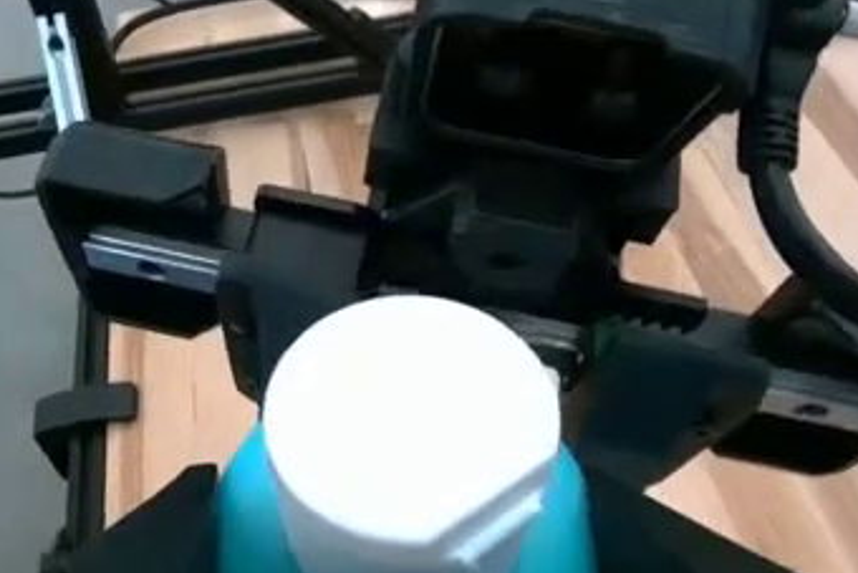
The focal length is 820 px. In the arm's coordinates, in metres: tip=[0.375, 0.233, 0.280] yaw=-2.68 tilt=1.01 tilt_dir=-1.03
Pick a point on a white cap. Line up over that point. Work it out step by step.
White cap: pixel (412, 443)
Spot straight below the gripper: (396, 505)
Error right in the picture ≈ 0.002 m
Error up in the picture ≈ -0.011 m (measured in the arm's xy plane; from this camera angle, the point appears above the landing spot)
Picture right, in the arm's axes = (cos(yaw), sin(yaw)) = (cos(-2.68), sin(-2.68)) = (-0.895, -0.445)
Picture up, in the arm's axes = (-sin(yaw), cos(yaw)) = (0.445, -0.895)
Move = error right × picture right + error up × picture up = 0.002 × (-0.895, -0.445) + (-0.011) × (0.445, -0.895) = (-0.007, 0.009) m
Goal = tip + move = (0.375, 0.233) + (-0.007, 0.009) = (0.368, 0.242) m
Length of the move = √((-0.007)² + 0.009²) = 0.011 m
Lined up before moving (within 0.02 m)? 0.011 < 0.02, so yes
